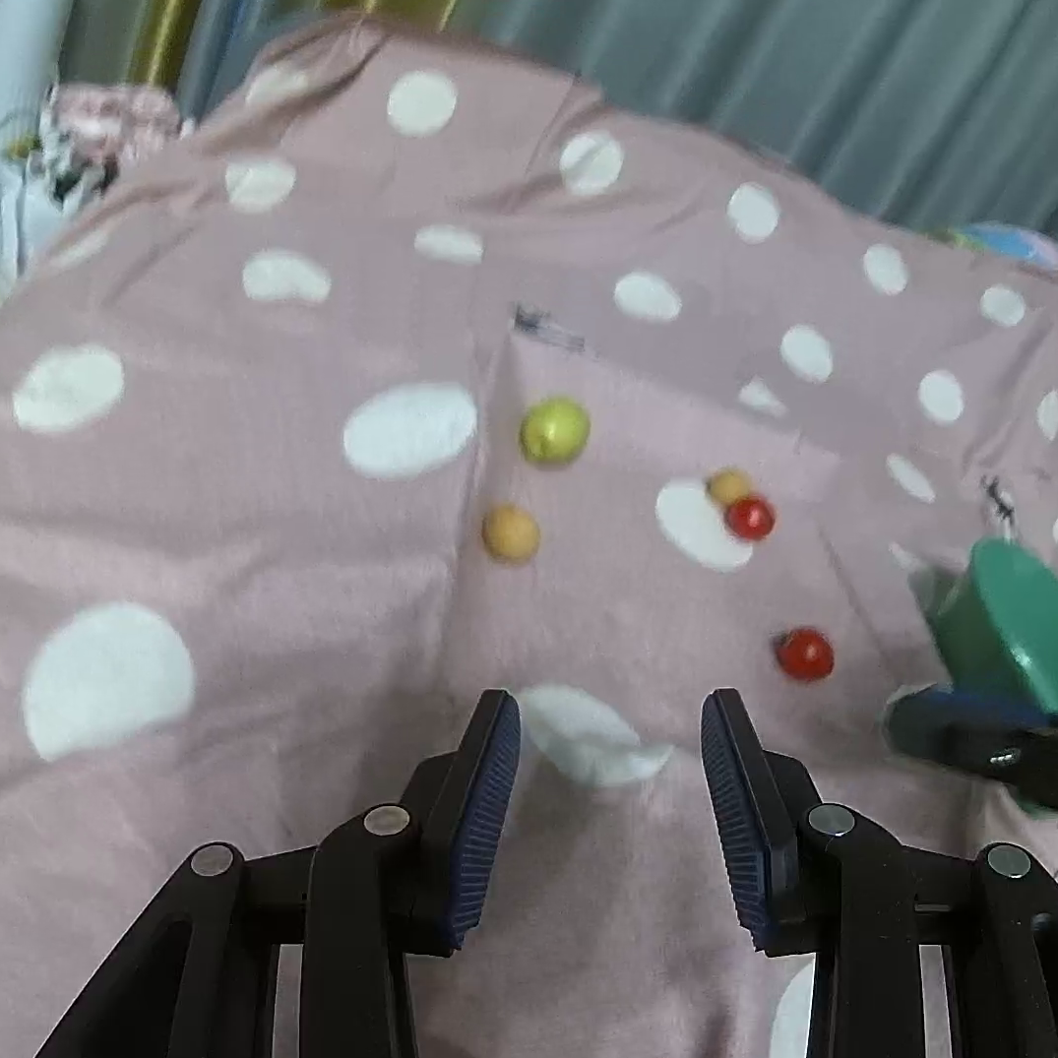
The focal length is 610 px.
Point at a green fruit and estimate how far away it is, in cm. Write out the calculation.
Pixel: (554, 433)
Endpoints: (521, 431), (589, 431)
Apparent size = 589 - 521 = 68 px
Actual size ≈ 3.8 cm
Depth = focal length * actual size / apparent size = 610 * 3.8 / 68 = 34.1 cm
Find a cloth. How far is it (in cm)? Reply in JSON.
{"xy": [166, 580], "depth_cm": 18.3}
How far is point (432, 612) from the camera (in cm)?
20.7
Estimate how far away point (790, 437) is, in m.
0.440
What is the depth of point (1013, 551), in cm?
38.4
